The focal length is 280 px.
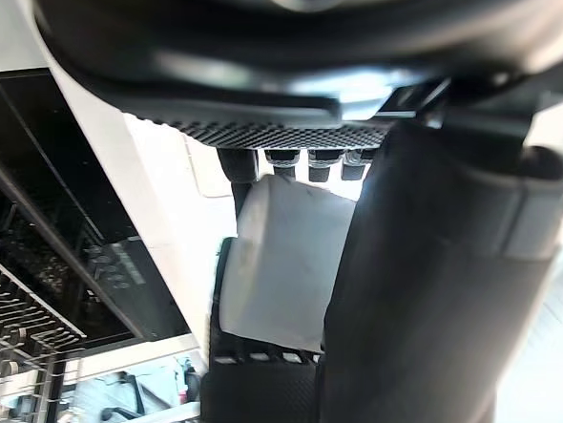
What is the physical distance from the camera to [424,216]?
5.0cm

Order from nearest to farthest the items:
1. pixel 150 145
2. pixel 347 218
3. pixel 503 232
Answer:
pixel 503 232, pixel 347 218, pixel 150 145

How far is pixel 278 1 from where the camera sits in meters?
0.04

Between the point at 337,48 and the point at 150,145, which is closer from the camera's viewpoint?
the point at 337,48

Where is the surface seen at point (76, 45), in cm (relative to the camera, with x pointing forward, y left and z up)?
(4.9, 3.3, 2.6)

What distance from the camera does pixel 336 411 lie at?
0.08 meters

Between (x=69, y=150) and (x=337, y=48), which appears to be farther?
(x=69, y=150)

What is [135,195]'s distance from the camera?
33.5 cm

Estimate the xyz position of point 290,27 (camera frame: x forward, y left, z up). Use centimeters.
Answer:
(4.2, -0.1, 2.6)

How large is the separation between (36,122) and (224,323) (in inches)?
11.52

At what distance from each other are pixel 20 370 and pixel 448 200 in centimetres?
84.2

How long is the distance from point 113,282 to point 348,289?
1.739 feet

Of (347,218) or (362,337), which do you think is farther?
(347,218)

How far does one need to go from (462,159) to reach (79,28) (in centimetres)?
6.3

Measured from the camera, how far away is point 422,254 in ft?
0.17

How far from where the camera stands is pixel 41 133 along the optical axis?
0.994 ft

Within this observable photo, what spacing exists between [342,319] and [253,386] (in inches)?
3.99

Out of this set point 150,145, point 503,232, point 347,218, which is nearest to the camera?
point 503,232

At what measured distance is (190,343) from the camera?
2.344 ft

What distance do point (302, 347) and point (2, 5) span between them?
330mm

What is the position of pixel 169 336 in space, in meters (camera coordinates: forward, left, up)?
(0.673, 0.265, -0.296)

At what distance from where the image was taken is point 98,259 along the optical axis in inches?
17.65

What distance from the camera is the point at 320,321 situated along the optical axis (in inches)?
5.45
